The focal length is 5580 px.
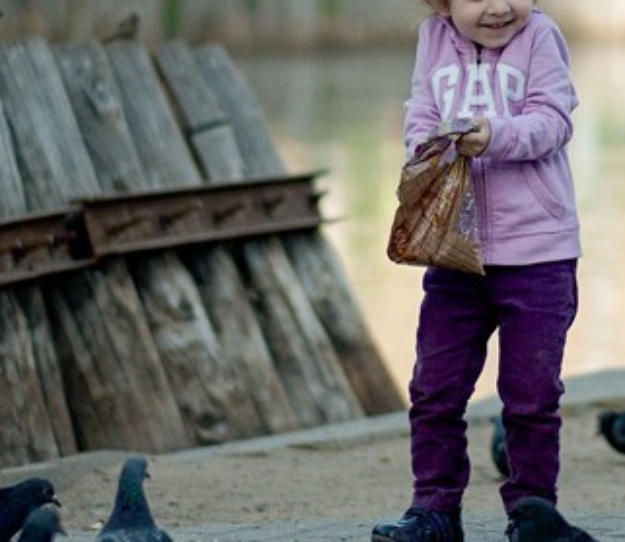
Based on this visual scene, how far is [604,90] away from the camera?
259ft

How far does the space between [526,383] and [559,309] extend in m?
0.24

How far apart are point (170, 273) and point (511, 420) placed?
5.35 meters

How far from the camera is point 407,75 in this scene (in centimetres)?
7733

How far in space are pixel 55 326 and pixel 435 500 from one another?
15.9 feet

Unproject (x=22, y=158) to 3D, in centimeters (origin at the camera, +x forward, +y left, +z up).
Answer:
(2171, 113, 43)

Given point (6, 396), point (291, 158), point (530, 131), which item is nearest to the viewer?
point (530, 131)

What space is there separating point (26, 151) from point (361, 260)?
61.5 ft

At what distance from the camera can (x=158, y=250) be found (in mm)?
22047

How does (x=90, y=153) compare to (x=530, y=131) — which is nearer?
(x=530, y=131)

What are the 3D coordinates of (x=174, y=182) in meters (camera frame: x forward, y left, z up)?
(22.72, 0.56, 0.36)

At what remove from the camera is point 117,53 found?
75.6ft

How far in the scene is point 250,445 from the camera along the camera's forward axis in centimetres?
2127

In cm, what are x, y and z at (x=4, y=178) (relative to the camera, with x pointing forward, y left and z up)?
(2145, 118, 35)

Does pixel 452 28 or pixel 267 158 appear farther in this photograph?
pixel 267 158

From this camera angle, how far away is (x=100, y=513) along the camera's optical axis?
18.6m

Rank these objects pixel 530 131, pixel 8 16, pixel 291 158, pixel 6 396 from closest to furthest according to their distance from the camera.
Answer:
pixel 530 131 < pixel 6 396 < pixel 291 158 < pixel 8 16

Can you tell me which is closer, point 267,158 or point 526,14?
point 526,14

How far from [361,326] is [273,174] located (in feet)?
2.56

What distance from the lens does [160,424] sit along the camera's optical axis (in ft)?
71.2

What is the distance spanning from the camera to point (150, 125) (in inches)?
901

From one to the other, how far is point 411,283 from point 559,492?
17112 millimetres

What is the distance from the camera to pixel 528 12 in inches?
654
